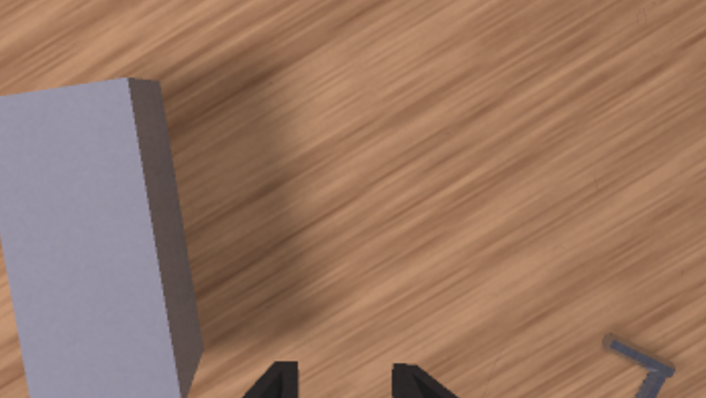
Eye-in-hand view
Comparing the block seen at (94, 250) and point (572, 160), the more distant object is point (572, 160).
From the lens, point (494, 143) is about 10.0 inches away.
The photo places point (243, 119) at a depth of 9.5 inches.
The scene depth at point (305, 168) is 9.7 inches.
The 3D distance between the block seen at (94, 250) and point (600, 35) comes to 7.9 inches.
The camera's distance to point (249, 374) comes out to 10.2 inches.
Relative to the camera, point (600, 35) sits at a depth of 9.8 inches.
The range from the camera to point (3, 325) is 9.7 inches.
